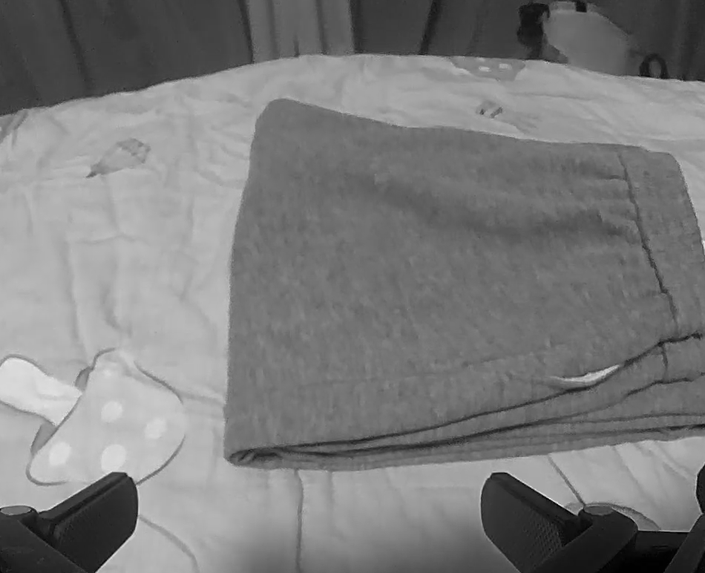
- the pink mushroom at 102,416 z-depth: 0.323m
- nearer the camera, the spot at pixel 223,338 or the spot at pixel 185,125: the spot at pixel 223,338
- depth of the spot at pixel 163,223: 0.427m
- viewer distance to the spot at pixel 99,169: 0.475m
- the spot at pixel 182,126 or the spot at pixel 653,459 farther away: the spot at pixel 182,126
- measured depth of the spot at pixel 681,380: 0.306m
